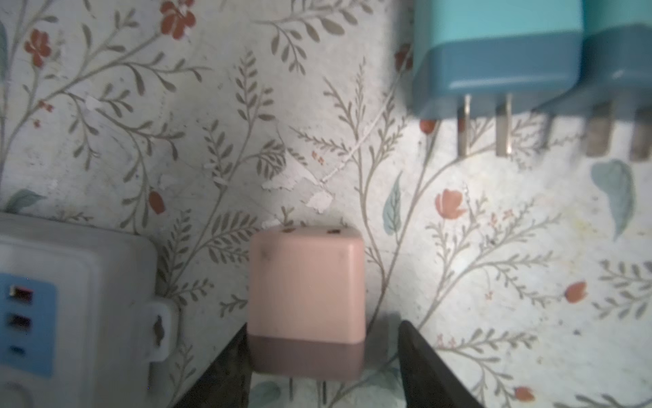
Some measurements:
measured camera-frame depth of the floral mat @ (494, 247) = 3.6 inches
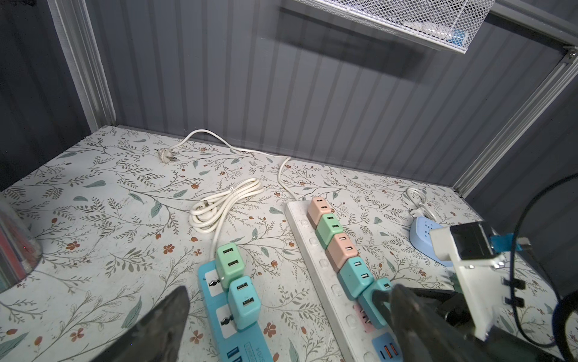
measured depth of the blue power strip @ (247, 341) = 9.3 inches
